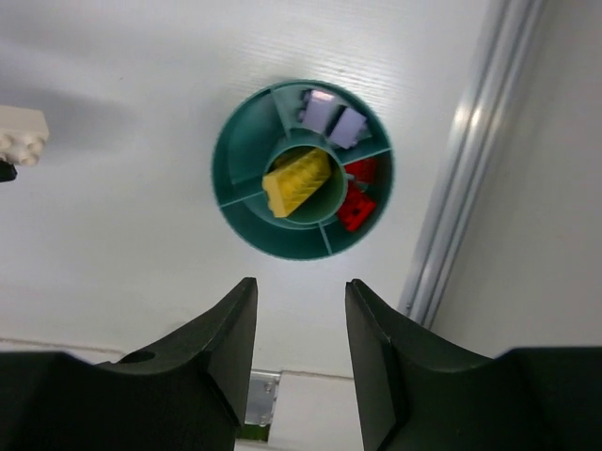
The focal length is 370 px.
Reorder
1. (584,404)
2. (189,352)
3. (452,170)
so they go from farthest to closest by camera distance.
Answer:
(452,170), (189,352), (584,404)

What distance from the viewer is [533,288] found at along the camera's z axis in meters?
0.331

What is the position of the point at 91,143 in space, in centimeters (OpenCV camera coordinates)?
(-21.9, -8.8, 37.1)

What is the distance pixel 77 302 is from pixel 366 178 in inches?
14.45

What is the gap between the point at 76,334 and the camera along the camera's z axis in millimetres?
454

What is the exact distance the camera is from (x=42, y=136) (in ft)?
0.753

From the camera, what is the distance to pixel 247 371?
0.384 feet

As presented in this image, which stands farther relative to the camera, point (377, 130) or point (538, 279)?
point (538, 279)

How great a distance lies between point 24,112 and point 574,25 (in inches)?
17.38

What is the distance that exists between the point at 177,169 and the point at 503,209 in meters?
0.348

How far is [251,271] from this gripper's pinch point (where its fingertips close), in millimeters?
290

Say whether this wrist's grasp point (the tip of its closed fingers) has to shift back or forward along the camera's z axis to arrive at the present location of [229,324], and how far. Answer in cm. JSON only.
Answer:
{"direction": "back", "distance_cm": 5.5}

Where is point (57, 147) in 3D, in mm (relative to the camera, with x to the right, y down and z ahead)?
(-254, -84, 371)

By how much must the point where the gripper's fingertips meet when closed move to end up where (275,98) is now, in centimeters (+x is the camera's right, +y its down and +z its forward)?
(-2.2, -12.0, 12.6)

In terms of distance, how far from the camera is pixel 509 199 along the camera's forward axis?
38.5cm

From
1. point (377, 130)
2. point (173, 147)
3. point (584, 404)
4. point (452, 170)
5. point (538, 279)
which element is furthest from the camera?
point (452, 170)

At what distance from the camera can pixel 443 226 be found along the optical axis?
1.462 ft

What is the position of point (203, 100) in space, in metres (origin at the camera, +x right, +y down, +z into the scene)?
(-0.102, -0.127, 0.361)

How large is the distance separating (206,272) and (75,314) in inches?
6.79

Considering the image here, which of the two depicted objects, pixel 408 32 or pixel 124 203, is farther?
pixel 124 203

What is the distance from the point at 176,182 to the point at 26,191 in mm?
158

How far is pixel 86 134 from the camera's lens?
0.368m

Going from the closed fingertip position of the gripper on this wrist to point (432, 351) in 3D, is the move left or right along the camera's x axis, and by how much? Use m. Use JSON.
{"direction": "right", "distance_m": 0.028}

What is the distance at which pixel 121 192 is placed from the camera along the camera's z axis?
15.39 inches

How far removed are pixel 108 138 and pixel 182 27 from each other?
131 millimetres

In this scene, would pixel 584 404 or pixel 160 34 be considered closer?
pixel 584 404

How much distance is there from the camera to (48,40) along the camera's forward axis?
336 millimetres
